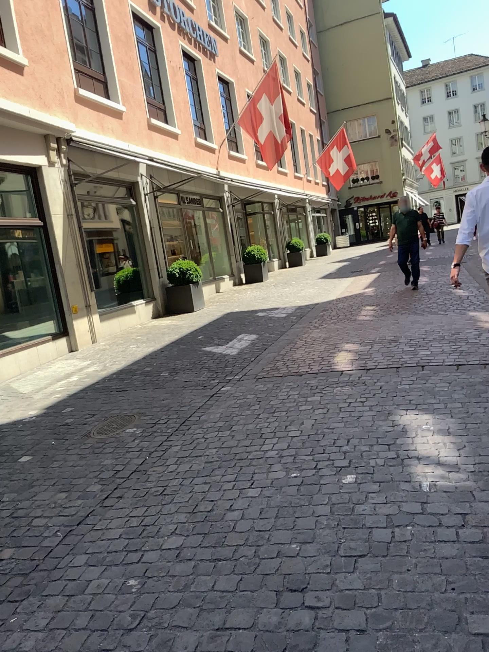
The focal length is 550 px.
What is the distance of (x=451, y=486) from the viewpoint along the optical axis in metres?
2.61

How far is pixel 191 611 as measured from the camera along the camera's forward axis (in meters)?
1.99

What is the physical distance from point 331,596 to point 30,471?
2493 millimetres

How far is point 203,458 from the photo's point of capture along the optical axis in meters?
3.45

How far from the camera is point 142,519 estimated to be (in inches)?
109

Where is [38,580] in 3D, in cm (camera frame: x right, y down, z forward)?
(-91, 113, 240)

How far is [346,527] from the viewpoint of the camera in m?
2.37

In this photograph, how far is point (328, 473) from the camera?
2922 millimetres

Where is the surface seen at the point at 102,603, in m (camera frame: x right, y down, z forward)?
(-0.56, 1.10, 2.14)

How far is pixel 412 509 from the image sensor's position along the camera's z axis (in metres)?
2.44

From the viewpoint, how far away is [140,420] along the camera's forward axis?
447 cm

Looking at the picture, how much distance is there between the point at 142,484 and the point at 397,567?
1.66 meters

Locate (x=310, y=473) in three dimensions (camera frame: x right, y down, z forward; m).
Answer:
(0.35, 0.81, 2.96)

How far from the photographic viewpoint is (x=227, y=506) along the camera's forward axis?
2.75 m

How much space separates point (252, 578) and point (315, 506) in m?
0.58

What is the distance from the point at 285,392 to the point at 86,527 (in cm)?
221
